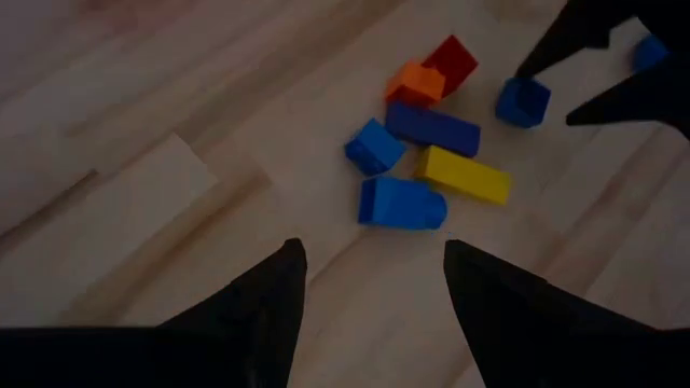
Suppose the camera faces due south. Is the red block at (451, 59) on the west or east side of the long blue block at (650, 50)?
east

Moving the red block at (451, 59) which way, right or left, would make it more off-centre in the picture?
right

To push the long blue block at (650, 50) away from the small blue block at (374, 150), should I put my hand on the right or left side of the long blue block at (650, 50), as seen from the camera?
left

